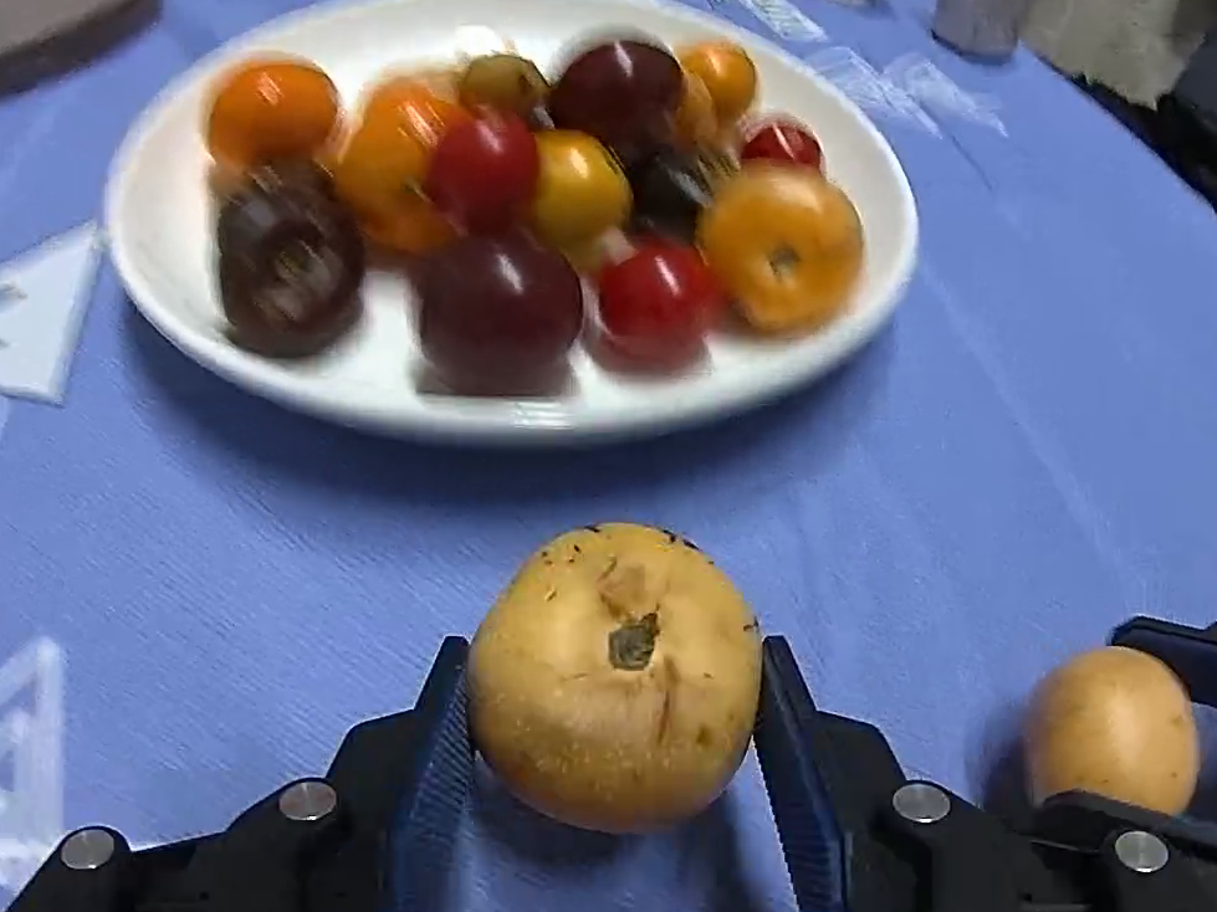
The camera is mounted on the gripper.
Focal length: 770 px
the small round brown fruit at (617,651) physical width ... 4.1 cm
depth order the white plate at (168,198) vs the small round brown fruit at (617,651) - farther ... the white plate
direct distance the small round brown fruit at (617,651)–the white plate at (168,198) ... 20.6 cm
